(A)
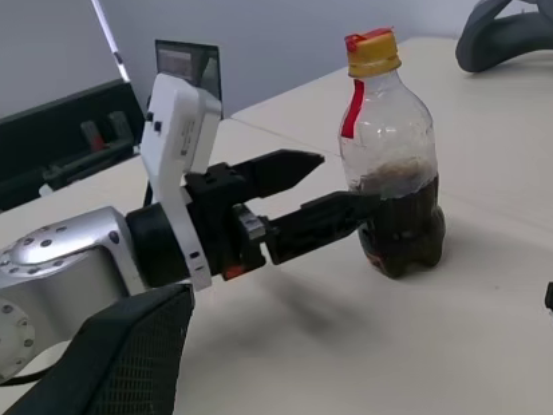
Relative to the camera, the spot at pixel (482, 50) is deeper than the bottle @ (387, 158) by 32.5 centimetres.
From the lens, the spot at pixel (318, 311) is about 34.9 centimetres away.
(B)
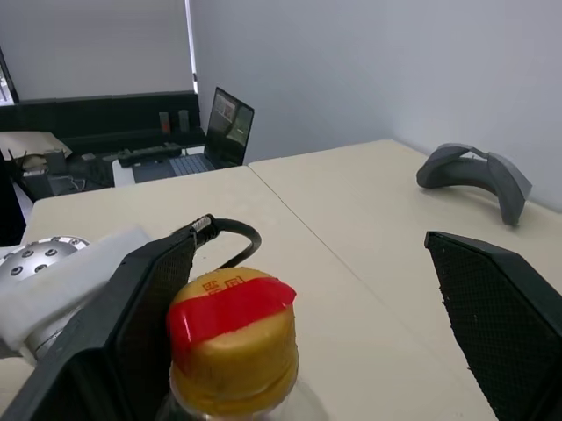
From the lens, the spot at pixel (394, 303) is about 37.6 centimetres away.
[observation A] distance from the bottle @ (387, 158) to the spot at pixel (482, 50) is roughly 40.7 centimetres
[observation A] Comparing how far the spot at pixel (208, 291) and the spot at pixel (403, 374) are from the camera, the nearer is the spot at pixel (403, 374).
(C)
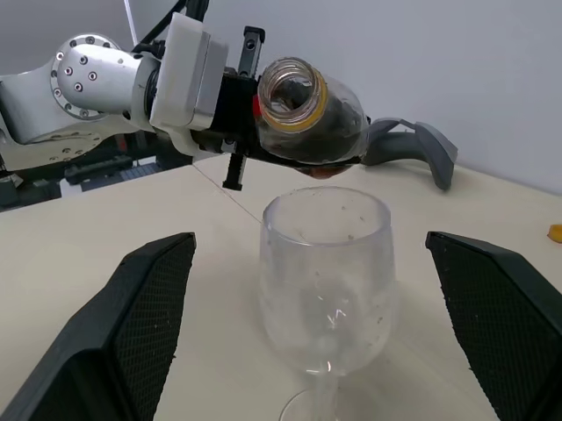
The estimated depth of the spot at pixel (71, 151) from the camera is 27.4 centimetres.
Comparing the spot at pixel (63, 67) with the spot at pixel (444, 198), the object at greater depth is the spot at pixel (444, 198).
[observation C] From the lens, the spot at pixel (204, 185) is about 65.5 centimetres away.
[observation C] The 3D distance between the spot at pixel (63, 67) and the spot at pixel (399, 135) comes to 56.5 centimetres.
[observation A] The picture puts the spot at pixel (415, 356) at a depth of 29.1 centimetres.
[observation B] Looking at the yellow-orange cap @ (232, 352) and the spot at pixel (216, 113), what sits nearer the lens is the yellow-orange cap @ (232, 352).
